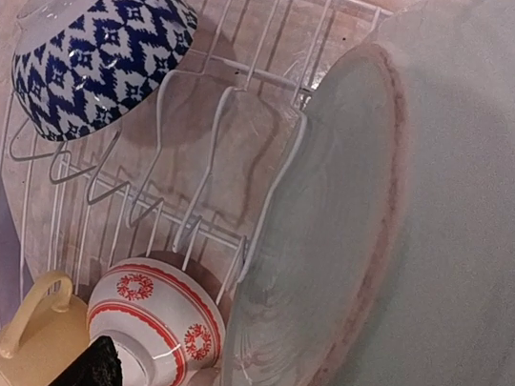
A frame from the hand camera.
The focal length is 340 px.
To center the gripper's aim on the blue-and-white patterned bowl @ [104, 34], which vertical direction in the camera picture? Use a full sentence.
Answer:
In the camera picture, the jaws need to travel toward the blue-and-white patterned bowl @ [104, 34] by going up.
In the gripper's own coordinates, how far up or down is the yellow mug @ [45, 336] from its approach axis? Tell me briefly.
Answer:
Move the gripper 119 mm down.
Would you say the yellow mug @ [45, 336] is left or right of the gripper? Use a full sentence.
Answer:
Relative to my fingers, the yellow mug @ [45, 336] is on my left.
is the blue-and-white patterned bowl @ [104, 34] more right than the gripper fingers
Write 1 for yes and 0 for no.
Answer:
0
